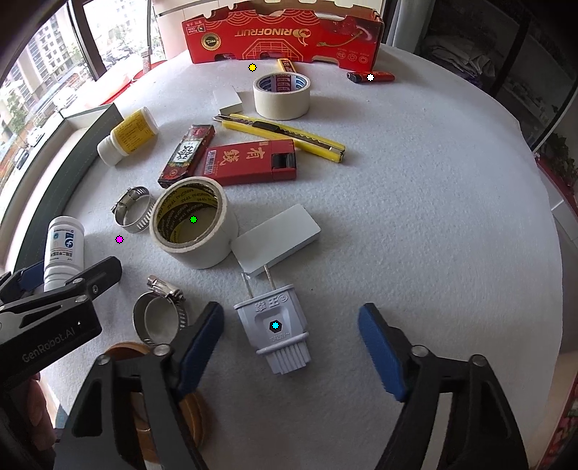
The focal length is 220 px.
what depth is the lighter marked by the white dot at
21.0 cm.
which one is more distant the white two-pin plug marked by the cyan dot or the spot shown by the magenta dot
The spot shown by the magenta dot.
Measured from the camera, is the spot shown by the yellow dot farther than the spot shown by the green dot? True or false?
True.
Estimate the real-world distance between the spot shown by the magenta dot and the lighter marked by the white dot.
32.4 cm.
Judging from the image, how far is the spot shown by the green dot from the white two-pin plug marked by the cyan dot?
8.9 cm.
